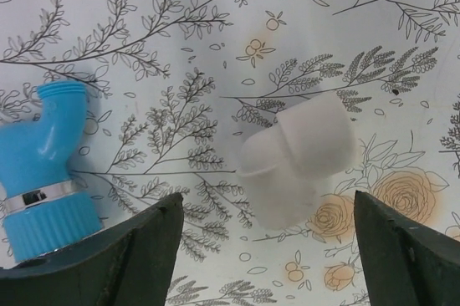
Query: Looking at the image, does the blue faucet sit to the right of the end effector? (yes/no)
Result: No
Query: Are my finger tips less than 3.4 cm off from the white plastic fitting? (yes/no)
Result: Yes
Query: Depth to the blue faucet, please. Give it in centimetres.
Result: 14.7
